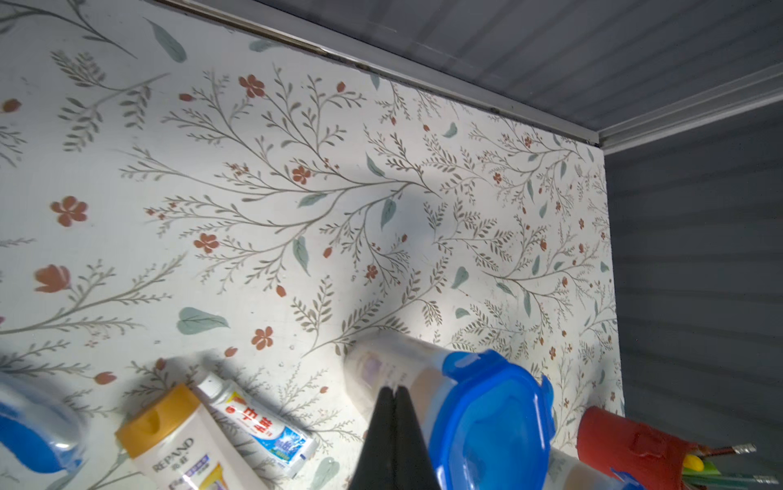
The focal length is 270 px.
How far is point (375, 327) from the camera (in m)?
0.269
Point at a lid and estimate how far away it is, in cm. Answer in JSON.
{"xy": [512, 434], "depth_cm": 15.3}
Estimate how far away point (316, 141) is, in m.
0.252
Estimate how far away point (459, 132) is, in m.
0.342
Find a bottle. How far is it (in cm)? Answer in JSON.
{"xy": [175, 443], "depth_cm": 17.2}
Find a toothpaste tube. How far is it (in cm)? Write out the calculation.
Position in the image: (286, 443)
Endpoints: (207, 373), (305, 462)
Size in the image = √((305 - 207)² + (462 - 373)²) = 132 px
Physical size ≈ 10.7 cm
Depth = focal length × physical size / size in the image = 270 × 10.7 / 132 = 21.9 cm
